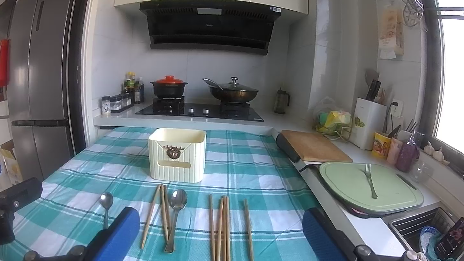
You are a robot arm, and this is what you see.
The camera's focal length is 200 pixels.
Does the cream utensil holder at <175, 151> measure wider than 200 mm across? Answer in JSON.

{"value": false}

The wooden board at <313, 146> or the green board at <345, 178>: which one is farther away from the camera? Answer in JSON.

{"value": "wooden board"}

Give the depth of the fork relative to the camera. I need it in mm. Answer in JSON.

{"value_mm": 542}

